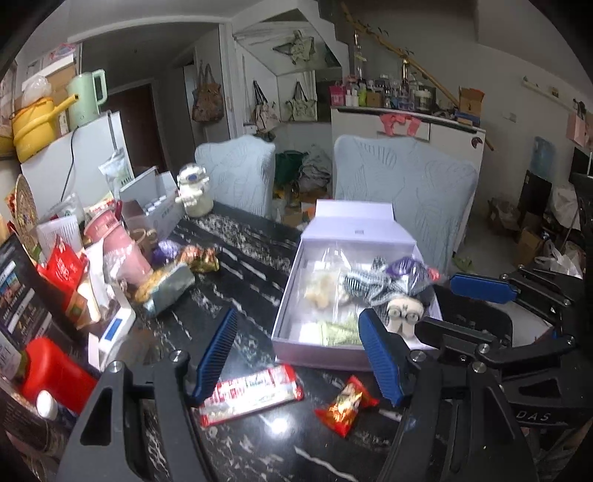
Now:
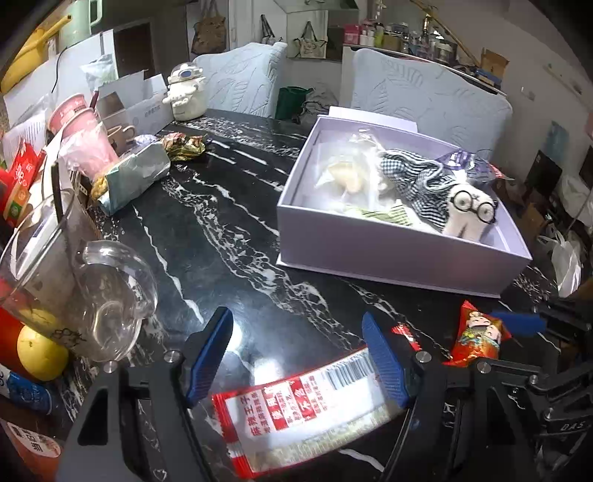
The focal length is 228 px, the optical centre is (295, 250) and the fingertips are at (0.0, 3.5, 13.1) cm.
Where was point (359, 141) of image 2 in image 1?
[331, 259]
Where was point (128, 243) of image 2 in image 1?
[176, 342]
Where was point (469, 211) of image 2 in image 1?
[400, 317]
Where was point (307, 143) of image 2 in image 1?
[294, 265]
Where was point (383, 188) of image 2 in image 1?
[345, 299]
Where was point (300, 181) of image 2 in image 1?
[286, 307]
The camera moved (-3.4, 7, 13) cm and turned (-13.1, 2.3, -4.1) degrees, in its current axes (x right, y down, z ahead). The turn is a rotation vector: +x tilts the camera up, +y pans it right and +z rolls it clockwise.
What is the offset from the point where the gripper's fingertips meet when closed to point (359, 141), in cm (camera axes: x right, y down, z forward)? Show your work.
Match in image 1: (331, 259)
Lens distortion: too large to triangulate
Depth ~ 27.3 cm
Right of the camera ~ 8.5 cm
Down from the camera ~ -14.6 cm
From the fingertips = (right, down, depth) - fingertips = (8.5, -14.6, 27.3) - (0.0, 3.5, 13.1) = (8.5, -18.1, 14.2) cm
Is that point where the fingertips would close? no
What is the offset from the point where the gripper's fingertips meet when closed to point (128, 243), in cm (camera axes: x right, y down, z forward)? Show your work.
Match in image 1: (176, 342)
Lens distortion: too large to triangulate
Depth ~ 20.0 cm
Right of the camera ~ -18.3 cm
Down from the camera ~ -0.8 cm
From the fingertips = (right, down, depth) - fingertips = (-18.3, -0.8, 20.0) - (0.0, 3.5, 13.1) = (-18.3, -4.3, 6.9) cm
Is that point where the fingertips would close? no
